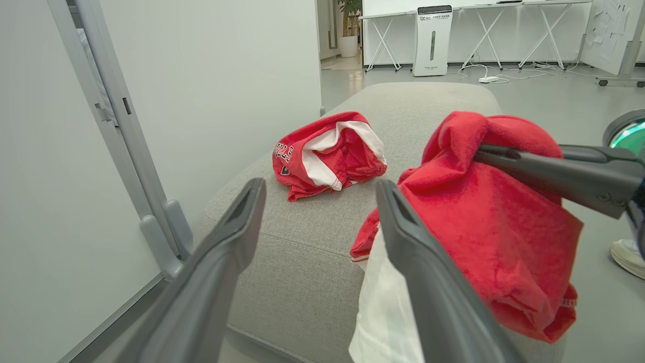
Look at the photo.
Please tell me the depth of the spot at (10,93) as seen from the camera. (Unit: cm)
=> 38 cm
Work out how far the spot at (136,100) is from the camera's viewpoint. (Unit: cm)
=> 57 cm
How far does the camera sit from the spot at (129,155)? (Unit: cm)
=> 58 cm
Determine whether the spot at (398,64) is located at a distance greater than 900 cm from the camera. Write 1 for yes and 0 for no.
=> 0
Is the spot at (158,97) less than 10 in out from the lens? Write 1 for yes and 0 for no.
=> 0
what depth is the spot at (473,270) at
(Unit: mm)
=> 129 mm
